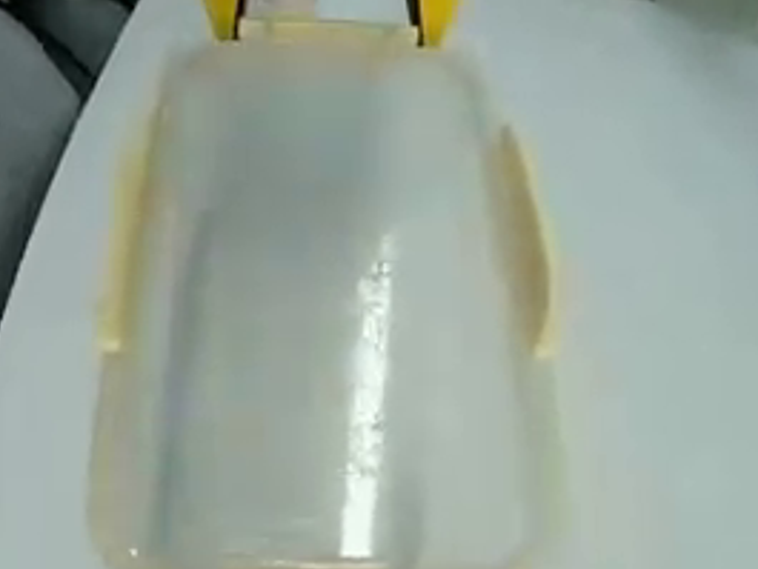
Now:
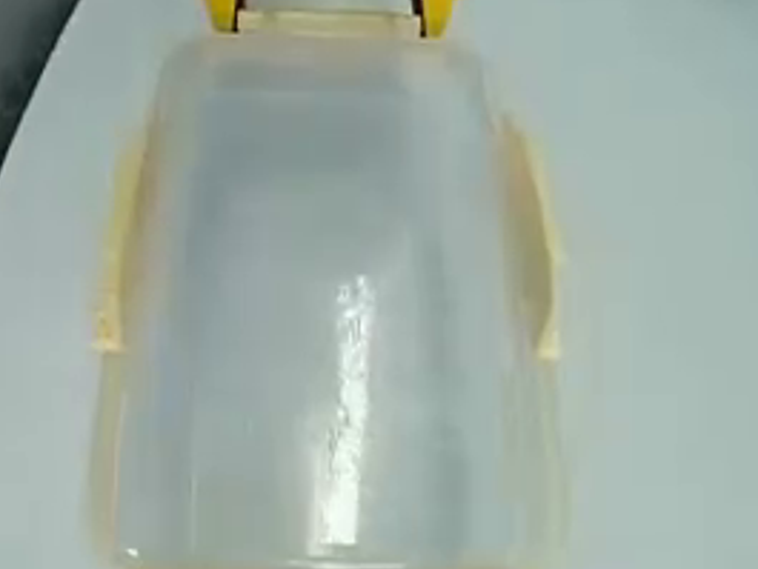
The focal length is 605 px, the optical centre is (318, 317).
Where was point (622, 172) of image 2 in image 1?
[631, 501]
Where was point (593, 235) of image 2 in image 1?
out of view
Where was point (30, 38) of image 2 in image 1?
out of view
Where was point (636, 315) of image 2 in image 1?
out of view
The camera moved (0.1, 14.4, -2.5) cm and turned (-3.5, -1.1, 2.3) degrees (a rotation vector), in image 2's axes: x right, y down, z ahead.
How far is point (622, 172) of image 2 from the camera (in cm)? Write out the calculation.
Same point in image 1: (631, 501)
Lens distortion: too large to triangulate
Estimated depth ≈ 28.5 cm
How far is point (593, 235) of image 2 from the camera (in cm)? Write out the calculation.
Same point in image 1: out of view, so can't triangulate
Estimated depth ≈ 26.5 cm
